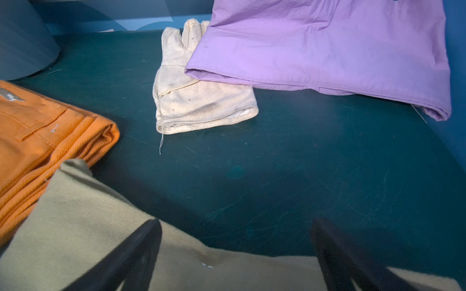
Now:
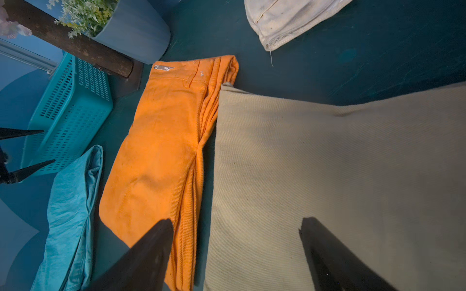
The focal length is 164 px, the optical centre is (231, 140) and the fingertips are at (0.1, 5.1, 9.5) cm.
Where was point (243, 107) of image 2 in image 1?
[78, 212]
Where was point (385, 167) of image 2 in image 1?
out of view
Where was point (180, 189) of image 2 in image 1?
out of view
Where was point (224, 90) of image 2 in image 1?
[62, 172]
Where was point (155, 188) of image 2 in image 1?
out of view
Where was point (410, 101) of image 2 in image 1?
[271, 265]
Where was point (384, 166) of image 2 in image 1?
out of view
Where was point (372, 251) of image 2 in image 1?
out of view
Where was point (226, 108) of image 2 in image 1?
[49, 204]
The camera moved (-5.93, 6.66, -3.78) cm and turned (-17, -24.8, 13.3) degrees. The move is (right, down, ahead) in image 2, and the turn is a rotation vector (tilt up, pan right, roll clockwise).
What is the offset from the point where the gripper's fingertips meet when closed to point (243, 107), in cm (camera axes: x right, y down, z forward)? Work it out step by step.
Same point in image 1: (78, 212)
Lens distortion: small, but non-square pixels can throw off triangulation
Estimated depth: about 21.6 cm
Right of the camera: about 1.5 cm
Down from the camera: about -4.0 cm
From the fingertips = (right, down, depth) - fingertips = (1.5, -4.0, 21.6) - (0.1, 5.1, 9.5) = (1.4, -9.1, 12.1) cm
Between the fingers? no
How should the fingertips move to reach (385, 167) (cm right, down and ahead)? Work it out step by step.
Same point in image 1: out of view, so can't triangulate
Estimated depth: about 14.6 cm
Right of the camera = (x - centre x) * depth / focal length = (385 - 231) * 14.6 / 164 = 13.7 cm
Down from the camera = (y - centre y) * depth / focal length = (167 - 140) * 14.6 / 164 = 2.4 cm
From the fingertips = (right, down, depth) - fingertips = (13.7, 2.4, 14.6) - (0.1, 5.1, 9.5) = (13.6, -2.7, 5.1) cm
Between the fingers? no
